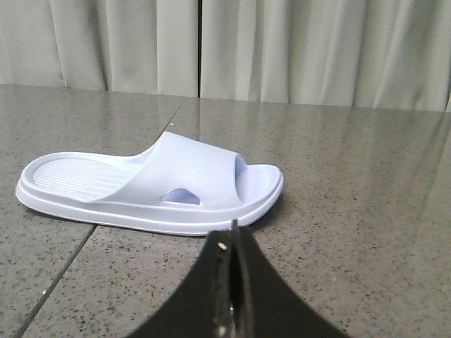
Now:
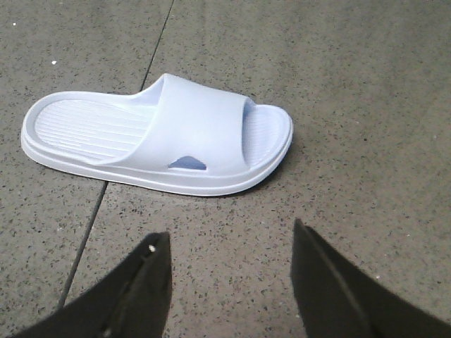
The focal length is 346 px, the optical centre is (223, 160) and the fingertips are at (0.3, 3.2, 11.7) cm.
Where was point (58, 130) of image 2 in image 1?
[54, 179]
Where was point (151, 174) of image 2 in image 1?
[142, 209]
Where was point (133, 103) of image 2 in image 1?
[131, 162]
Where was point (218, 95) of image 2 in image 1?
[211, 148]
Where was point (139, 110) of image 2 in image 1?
[136, 168]
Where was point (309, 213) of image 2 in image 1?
[308, 250]
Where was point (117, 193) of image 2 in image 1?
[105, 234]
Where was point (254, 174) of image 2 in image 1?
[248, 211]
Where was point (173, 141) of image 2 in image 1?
[167, 174]
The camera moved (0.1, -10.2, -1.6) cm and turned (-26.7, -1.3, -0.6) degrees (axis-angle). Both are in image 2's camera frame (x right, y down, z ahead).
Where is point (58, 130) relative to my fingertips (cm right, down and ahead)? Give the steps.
Match in image 1: (54, 179)
Lens distortion: small
With the camera's turn undone = (54, 179) rotated by (26.7, 1.3, 0.6) degrees = (50, 8)
Shift in y = 8 − 130 = -122 px
Pixels from centre = 8 − 160 = -152 px
Depth = (focal length × move down − pixels from centre × move ahead) ÷ shift = (346 × (-10.2) − (-152) × (-1.6)) ÷ (-122) = (-3529.2 − 243.2) ÷ (-122) = -3772.4 ÷ (-122) = 30.9 cm
Right of the camera = (x − centre x) × depth ÷ focal length = (58 − 223) × 30.9 ÷ 346 = -14.7 cm
Down from the camera = (y − centre y) × depth ÷ focal length = (130 − 160) × 30.9 ÷ 346 = -2.7 cm
From the fingertips = (right, down, depth) − fingertips = (-14.7, -2.7, 30.9) − (0.3, 3.2, 11.7) = (-15.0, -5.9, 19.2) cm
Would the fingertips close on that exact spot? no
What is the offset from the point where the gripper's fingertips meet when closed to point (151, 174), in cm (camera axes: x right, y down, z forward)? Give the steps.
Match in image 1: (142, 209)
Lens distortion: small
With the camera's turn undone = (142, 209) rotated by (26.7, 1.3, 0.6) degrees = (147, 43)
Shift in y = 43 − 174 = -131 px
Pixels from centre = 43 − 160 = -117 px
Depth = (focal length × move down − pixels from centre × move ahead) ÷ shift = (346 × (-10.2) − (-117) × (-1.6)) ÷ (-131) = (-3529.2 − 187.2) ÷ (-131) = -3716.4 ÷ (-131) = 28.4 cm
Right of the camera = (x − centre x) × depth ÷ focal length = (151 − 223) × 28.4 ÷ 346 = -5.9 cm
Down from the camera = (y − centre y) × depth ÷ focal length = (174 − 160) × 28.4 ÷ 346 = 1.1 cm
From the fingertips = (right, down, depth) − fingertips = (-5.9, 1.1, 28.4) − (0.3, 3.2, 11.7) = (-6.2, -2.1, 16.7) cm
Would the fingertips close on that exact spot? no
